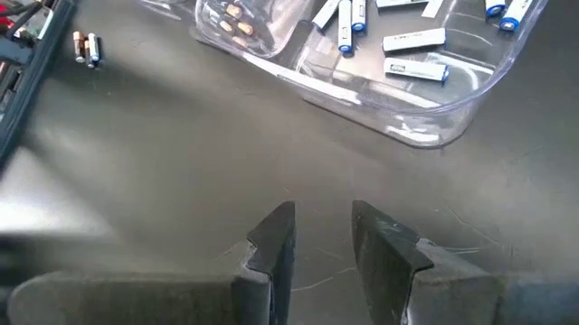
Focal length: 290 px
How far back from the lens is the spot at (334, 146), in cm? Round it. 24 cm
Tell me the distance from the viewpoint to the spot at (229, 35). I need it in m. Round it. 0.30 m
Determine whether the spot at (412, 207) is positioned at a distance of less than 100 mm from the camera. No
